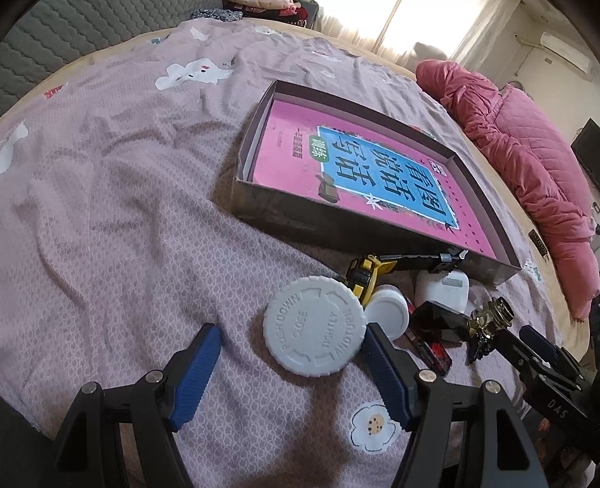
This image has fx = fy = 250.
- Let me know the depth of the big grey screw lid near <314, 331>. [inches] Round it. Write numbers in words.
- Four inches
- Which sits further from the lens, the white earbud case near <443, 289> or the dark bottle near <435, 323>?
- The white earbud case
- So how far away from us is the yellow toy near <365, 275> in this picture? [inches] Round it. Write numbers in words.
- Five inches
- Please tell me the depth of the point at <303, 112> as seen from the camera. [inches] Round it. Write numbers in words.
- Eleven inches
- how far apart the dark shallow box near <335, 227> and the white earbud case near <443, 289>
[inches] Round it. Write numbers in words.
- Four inches
